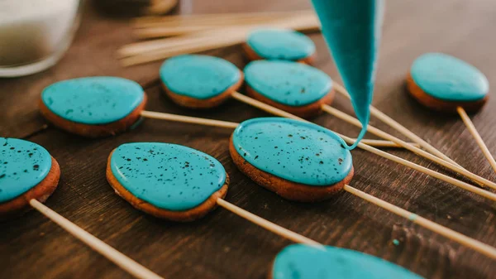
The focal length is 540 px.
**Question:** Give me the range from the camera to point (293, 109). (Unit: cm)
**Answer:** 31.2 cm

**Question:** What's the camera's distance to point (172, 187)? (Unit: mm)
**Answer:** 250 mm

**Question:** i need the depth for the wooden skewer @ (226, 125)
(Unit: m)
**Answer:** 0.302 m

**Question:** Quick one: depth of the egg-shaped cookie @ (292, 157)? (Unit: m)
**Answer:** 0.263 m

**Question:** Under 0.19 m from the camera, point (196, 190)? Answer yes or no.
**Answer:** No

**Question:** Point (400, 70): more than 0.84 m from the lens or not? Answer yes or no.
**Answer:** No

